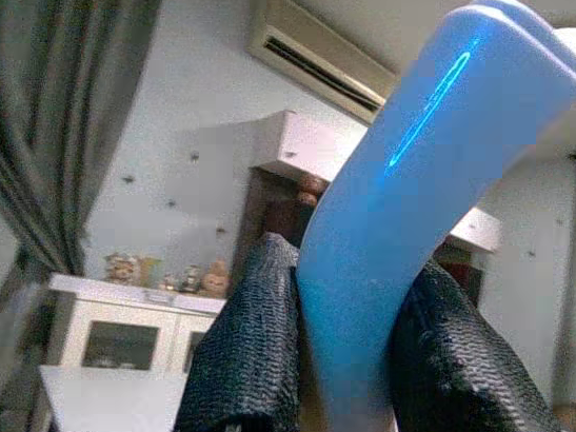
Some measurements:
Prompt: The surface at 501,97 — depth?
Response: ~6.6 centimeters

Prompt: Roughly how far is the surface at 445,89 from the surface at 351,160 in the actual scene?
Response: ~2.0 centimeters

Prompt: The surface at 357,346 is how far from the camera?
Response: ~7.4 centimeters

